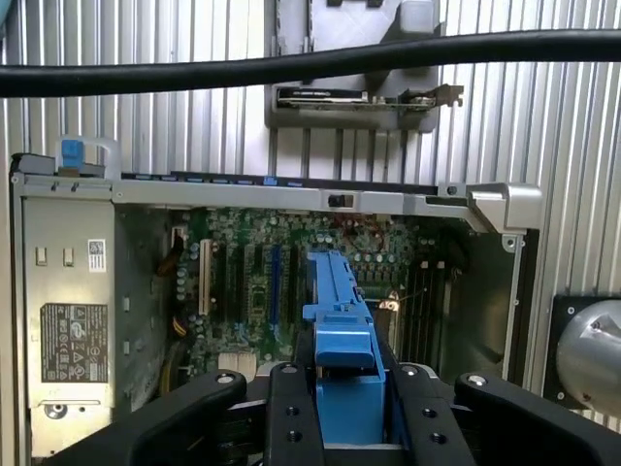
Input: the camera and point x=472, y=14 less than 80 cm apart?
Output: Yes
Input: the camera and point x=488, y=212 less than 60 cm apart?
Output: Yes
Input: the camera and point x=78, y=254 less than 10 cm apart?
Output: No
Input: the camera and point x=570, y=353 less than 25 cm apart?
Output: No
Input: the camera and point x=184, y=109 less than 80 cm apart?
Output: Yes
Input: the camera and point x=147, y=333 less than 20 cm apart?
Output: No
